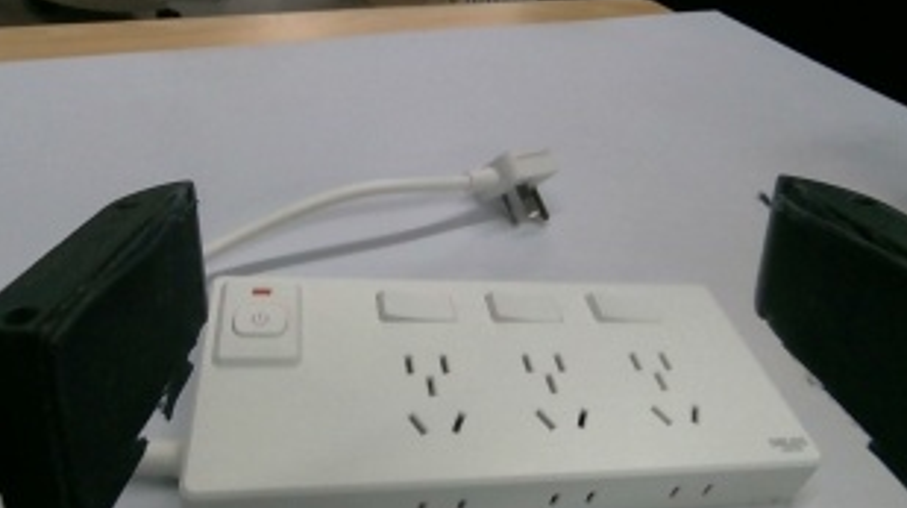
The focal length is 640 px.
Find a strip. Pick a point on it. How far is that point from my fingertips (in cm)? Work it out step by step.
Where the fingertips would meet: pixel (465, 213), depth: about 11.4 cm
Strip: pixel (494, 397), depth: about 21.8 cm
Forward = object depth - fingertip depth = 21.8 - 11.4 = 10.4 cm
Right of the fingertips: about 1.9 cm
Down from the fingertips: about 7.0 cm
Total distance = sqrt(forward^2 + right^2 + down^2) = sqrt(10.4^2 + 1.9^2 + 7.0^2) = 12.7 cm
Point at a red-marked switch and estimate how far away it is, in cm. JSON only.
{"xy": [259, 327], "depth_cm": 22.0}
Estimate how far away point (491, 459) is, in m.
0.200
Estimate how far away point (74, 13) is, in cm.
177.8
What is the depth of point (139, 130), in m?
0.352
